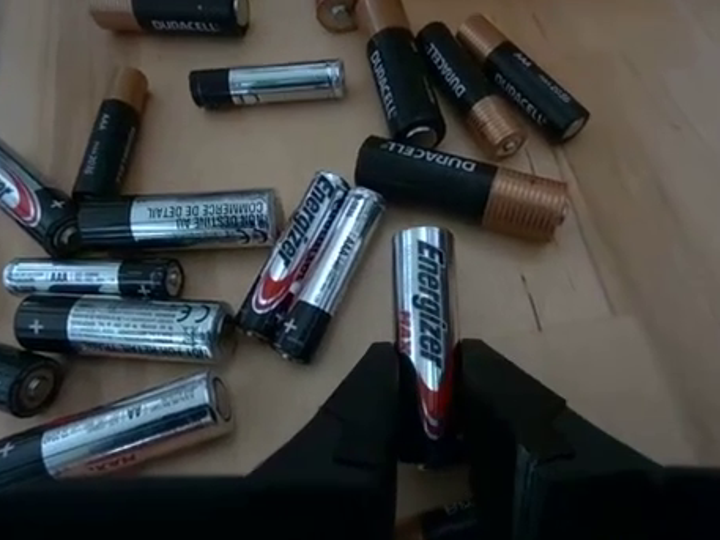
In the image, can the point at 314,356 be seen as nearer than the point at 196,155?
Yes

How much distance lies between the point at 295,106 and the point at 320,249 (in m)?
0.051

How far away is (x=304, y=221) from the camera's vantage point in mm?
120

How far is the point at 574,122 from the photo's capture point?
0.400 feet

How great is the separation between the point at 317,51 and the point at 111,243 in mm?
81

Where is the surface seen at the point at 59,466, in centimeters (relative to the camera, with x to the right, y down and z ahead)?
(-6.2, 4.0, 10.3)

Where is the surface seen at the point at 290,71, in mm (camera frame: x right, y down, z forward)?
(-19, -54, 140)

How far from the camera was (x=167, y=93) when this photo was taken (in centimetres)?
15.4

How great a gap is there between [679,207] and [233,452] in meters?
0.117

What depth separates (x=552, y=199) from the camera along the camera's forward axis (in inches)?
4.39

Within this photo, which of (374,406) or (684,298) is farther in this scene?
(684,298)

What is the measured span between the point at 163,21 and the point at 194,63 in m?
0.015

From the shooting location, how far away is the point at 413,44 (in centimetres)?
13.6

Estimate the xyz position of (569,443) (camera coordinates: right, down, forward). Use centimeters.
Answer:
(2.6, 2.2, 6.3)

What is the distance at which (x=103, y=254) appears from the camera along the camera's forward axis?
0.437 ft

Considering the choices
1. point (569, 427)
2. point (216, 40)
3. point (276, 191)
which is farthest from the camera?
point (216, 40)

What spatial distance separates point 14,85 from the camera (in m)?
0.164

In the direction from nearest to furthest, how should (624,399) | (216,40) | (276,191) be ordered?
1. (624,399)
2. (276,191)
3. (216,40)

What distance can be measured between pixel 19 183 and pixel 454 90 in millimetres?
115

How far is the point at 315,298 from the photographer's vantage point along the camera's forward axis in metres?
0.113

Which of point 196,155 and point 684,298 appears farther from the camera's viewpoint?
point 196,155

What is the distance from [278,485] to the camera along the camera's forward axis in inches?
1.36

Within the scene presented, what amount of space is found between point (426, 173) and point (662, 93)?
0.070 meters
